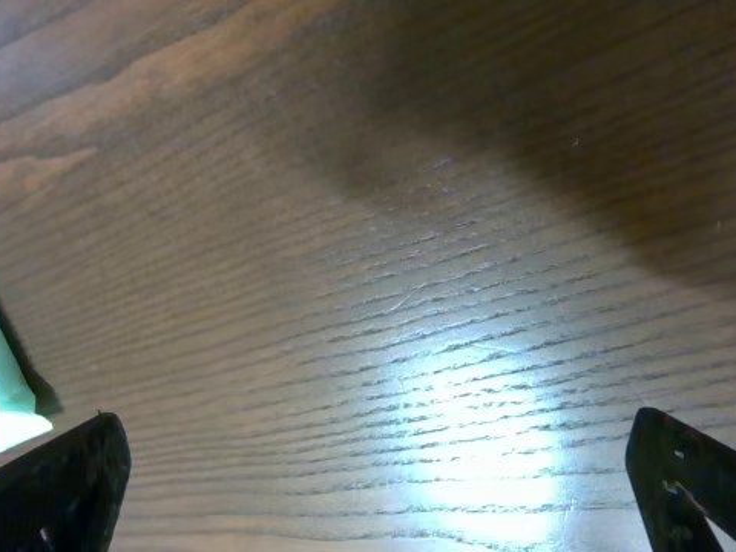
In this photo, of the surface at (65,101) and the surface at (356,250), the one closer to the camera is the surface at (356,250).
From the lens, the surface at (134,46) is about seventeen centimetres away.
The surface at (124,305) has a depth from the camera of twenty centimetres.
A string stretched from the surface at (137,218) to the surface at (124,305) would measure four centimetres.
Of the two, the surface at (137,218) and the surface at (417,377), the one nearest the camera is the surface at (417,377).
The distance separating the surface at (356,250) and the surface at (65,101) is roughly thirteen centimetres.
Seen from the camera, the surface at (588,511) lies at a depth of fifteen centimetres.
